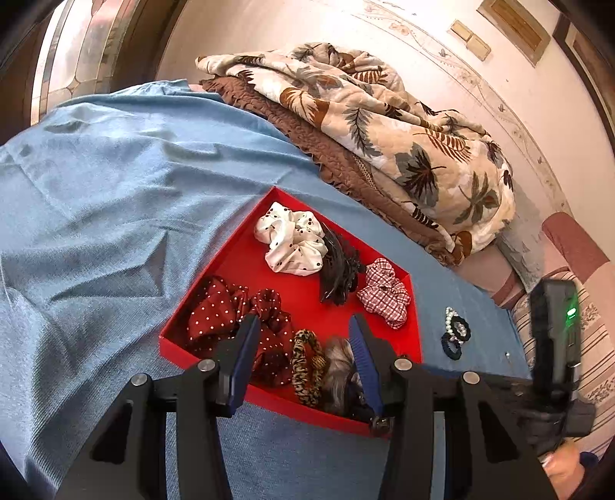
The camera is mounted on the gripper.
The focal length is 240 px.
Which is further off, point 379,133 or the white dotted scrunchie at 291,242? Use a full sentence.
Between point 379,133 and the white dotted scrunchie at 291,242, the one lying at greater depth is point 379,133.
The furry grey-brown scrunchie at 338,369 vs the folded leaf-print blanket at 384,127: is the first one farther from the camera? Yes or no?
no
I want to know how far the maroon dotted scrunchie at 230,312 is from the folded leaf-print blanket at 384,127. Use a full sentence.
From the maroon dotted scrunchie at 230,312 to the folded leaf-print blanket at 384,127 it is 0.486 m.
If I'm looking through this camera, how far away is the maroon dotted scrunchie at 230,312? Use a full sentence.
Relative to the camera, the maroon dotted scrunchie at 230,312 sits at a depth of 0.154 m.
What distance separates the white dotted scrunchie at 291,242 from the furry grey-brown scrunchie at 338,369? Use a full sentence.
The furry grey-brown scrunchie at 338,369 lies at a distance from the white dotted scrunchie at 291,242 of about 0.129 m.
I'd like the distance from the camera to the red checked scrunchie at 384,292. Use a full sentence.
Along the camera's viewing axis, the red checked scrunchie at 384,292 is 0.268 m out.
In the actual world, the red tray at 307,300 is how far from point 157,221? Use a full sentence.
The red tray at 307,300 and point 157,221 sit about 0.176 m from each other.
